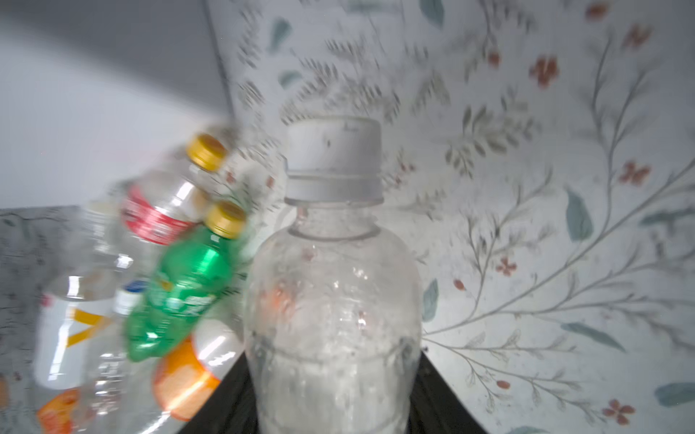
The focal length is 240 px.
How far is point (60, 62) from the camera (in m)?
0.12
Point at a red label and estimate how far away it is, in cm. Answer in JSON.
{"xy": [150, 225], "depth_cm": 20.7}
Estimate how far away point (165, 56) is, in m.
0.18
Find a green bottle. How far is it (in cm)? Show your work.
Pixel: (194, 273)
Edge pixels: (139, 361), (234, 204)
Size in the image = √((234 - 139)² + (361 - 204)²) = 184 px
Physical size ≈ 15.9 cm
Depth = focal length × physical size / size in the image = 240 × 15.9 / 184 = 20.7 cm
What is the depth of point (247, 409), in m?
0.07
